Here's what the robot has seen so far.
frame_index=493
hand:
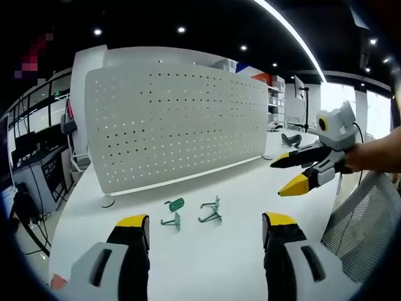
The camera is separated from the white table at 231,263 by 157 mm.
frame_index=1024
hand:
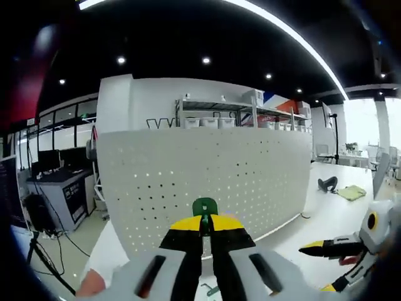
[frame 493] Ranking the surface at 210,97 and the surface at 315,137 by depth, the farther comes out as the surface at 315,137.
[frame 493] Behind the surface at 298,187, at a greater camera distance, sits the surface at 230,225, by 93 mm.
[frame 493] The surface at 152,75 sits 295 mm from the camera.
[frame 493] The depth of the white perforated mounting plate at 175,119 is 368 mm.
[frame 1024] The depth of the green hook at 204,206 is 124 mm.
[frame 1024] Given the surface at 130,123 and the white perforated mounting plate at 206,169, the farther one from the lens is the surface at 130,123.
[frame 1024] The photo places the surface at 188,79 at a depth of 2631 mm.
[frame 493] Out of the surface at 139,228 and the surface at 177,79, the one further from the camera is the surface at 177,79.
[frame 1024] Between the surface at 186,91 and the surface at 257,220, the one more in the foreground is the surface at 257,220.
